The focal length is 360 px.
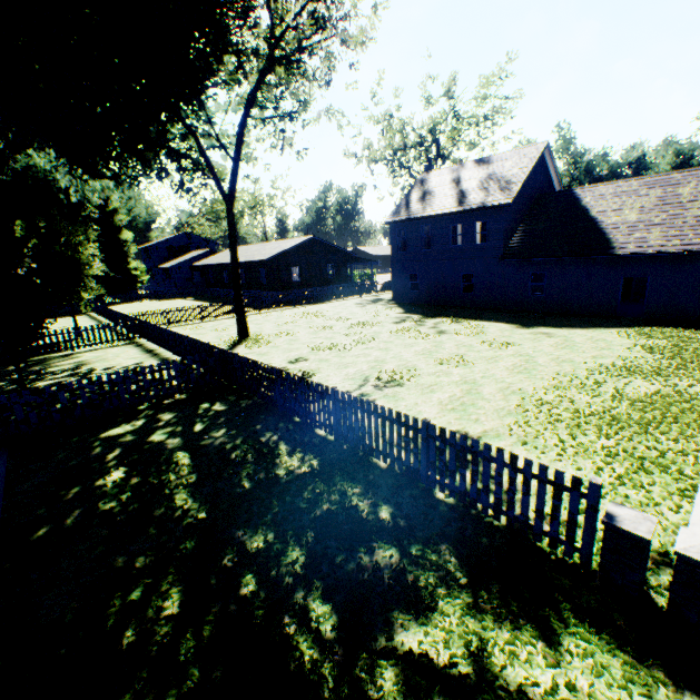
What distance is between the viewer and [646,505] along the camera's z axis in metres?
5.65

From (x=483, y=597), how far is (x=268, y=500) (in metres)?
3.67

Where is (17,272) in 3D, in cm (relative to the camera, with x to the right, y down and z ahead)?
(-1087, -254, 1162)

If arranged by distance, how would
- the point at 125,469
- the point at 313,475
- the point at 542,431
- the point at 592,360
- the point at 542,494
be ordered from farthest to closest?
1. the point at 592,360
2. the point at 542,431
3. the point at 125,469
4. the point at 313,475
5. the point at 542,494

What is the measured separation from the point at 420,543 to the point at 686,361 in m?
12.4

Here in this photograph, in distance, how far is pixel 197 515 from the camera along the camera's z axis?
19.6 feet

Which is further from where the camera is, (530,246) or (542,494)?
(530,246)

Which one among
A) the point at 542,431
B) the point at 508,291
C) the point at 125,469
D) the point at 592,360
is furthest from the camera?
the point at 508,291

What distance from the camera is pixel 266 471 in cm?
707

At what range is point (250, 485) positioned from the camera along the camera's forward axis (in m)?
6.76

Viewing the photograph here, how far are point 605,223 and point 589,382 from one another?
15644 mm

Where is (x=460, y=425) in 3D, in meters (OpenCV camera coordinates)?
(2.66, 1.83, 8.61)

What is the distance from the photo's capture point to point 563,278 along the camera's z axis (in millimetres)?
21840

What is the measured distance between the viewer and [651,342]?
14532mm

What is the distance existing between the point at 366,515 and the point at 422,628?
1863 millimetres

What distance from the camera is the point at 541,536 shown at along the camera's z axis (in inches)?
194

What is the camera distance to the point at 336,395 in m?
7.86

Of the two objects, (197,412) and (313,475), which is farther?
(197,412)

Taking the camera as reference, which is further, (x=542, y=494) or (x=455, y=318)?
(x=455, y=318)

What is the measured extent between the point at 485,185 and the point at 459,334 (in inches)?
564

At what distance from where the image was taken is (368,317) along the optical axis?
24811 millimetres

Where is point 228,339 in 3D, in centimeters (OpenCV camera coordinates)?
(-685, -56, 2011)

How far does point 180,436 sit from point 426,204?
87.4ft
